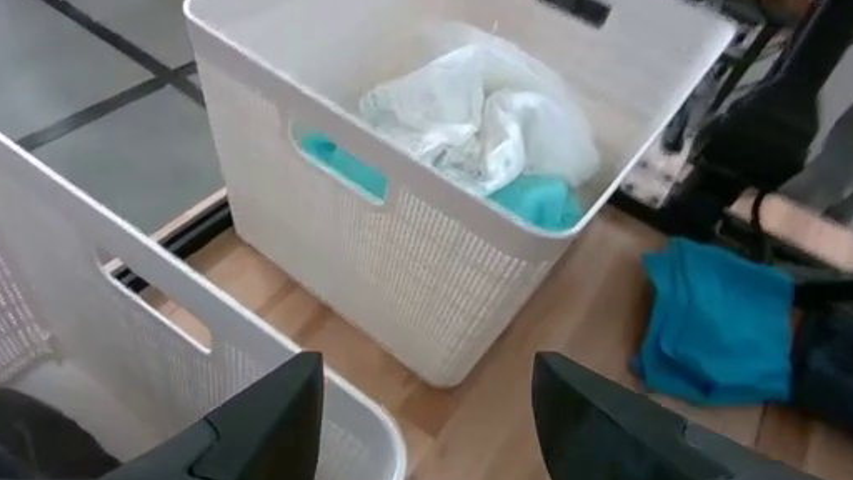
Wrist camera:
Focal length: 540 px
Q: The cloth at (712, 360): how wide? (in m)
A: 0.137m.
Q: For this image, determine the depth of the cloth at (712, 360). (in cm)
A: 47.6cm.
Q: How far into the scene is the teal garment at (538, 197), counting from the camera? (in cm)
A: 46.4cm.
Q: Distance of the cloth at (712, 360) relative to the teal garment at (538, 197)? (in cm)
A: 21.3cm.
